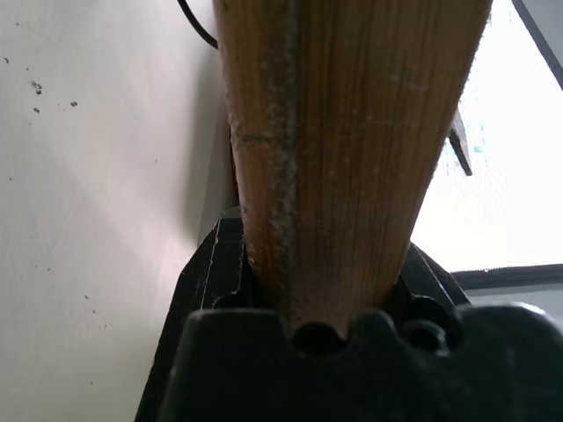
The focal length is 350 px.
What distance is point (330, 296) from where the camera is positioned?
0.065 metres

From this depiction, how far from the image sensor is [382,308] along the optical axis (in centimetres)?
7.1

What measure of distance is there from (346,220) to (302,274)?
0.042ft

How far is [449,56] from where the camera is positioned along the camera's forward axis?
5.4 cm

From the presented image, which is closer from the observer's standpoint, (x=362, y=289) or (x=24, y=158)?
(x=362, y=289)

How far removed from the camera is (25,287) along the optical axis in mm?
149

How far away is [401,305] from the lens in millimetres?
68

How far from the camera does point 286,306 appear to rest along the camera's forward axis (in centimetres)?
6.7

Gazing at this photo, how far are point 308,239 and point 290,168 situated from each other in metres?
0.013

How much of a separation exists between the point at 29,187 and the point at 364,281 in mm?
164

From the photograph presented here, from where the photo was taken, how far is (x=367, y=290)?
0.215ft

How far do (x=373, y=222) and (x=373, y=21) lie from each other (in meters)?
0.032

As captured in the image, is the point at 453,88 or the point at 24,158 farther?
the point at 24,158

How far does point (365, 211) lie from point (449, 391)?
31 mm

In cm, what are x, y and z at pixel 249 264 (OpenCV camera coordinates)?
(-0.5, 1.1, 6.8)

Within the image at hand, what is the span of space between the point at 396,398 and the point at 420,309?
0.020 metres

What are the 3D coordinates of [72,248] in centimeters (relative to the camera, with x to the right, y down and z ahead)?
(-10.9, 2.0, 18.4)

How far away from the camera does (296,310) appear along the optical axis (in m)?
0.068

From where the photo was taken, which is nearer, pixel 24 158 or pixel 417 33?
pixel 417 33

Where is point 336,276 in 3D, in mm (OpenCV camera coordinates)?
(11, 12, 62)

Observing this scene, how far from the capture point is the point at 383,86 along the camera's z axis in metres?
0.054
